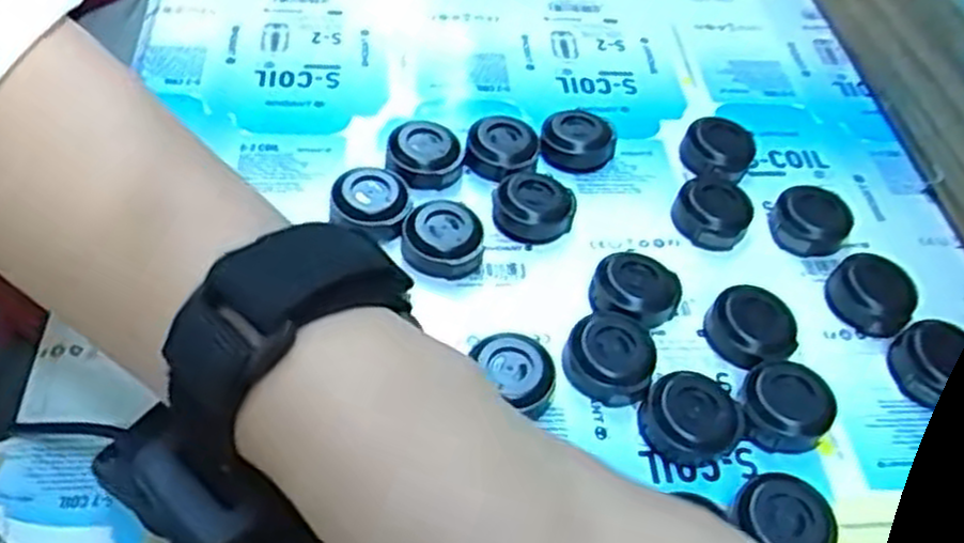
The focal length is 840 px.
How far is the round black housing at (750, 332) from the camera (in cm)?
29.8
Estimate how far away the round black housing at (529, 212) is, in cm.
32.8
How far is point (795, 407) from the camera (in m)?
0.27
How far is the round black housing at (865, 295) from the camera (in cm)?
31.1
